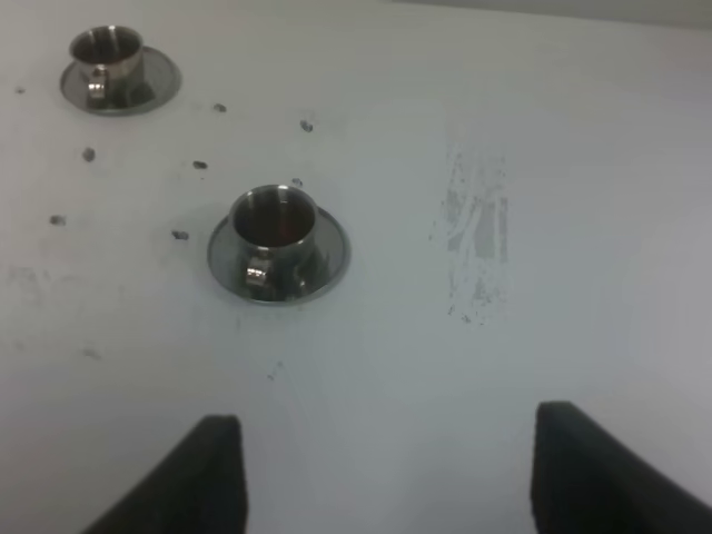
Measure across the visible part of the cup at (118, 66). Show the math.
True size ≈ 5.0 cm
Edge pixels: (79, 66), (142, 66)
Size in the image = 142 - 79 = 63 px
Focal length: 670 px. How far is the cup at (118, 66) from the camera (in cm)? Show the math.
Distance from the camera = focal length · true size / size in the image = 670 · 5.0 / 63 = 53.2 cm
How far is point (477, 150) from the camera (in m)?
0.550
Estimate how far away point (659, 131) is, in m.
0.576
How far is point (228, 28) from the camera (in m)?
0.654
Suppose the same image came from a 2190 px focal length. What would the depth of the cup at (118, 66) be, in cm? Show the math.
Distance from the camera = focal length · true size / size in the image = 2190 · 5.0 / 63 = 173.8 cm
